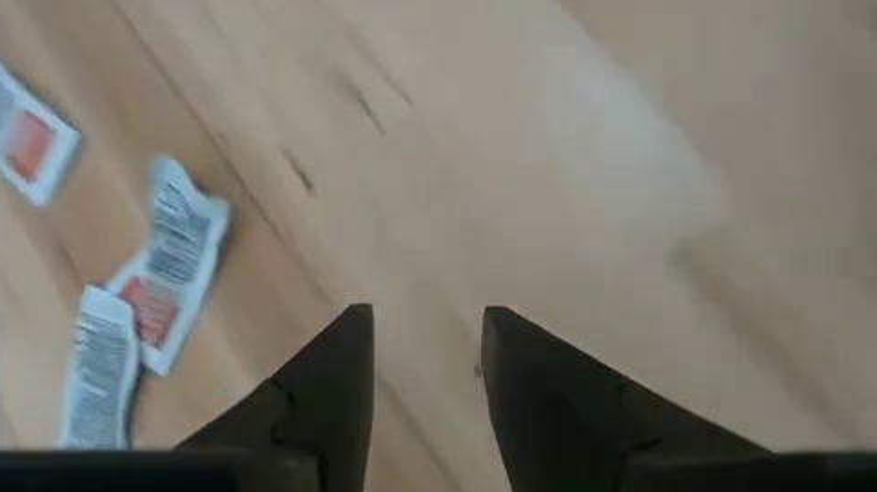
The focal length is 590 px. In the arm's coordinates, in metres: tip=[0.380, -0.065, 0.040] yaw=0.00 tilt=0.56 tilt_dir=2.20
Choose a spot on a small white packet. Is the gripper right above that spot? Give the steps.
Small white packet: at (19, 135)
Spot straight below the gripper: (479, 312)
Gap right in the picture ≈ -0.161 m
Gap up in the picture ≈ 0.058 m
Picture right, in the arm's axes = (cos(yaw), sin(yaw)) = (cos(0.00), sin(0.00)) = (1.000, 0.000)
Picture up, in the arm's axes = (-sin(yaw), cos(yaw)) = (0.000, 1.000)
Move = gap right · picture right + gap up · picture up = -0.161 · (1.000, 0.000) + 0.058 · (0.000, 1.000) = (-0.161, 0.058) m
Goal = tip + move = (0.380, -0.065) + (-0.161, 0.058) = (0.219, -0.007) m
Length of the move = √((-0.161)² + 0.058²) = 0.171 m
Lined up (within 0.02 m)? 0.171 ≥ 0.02, so no
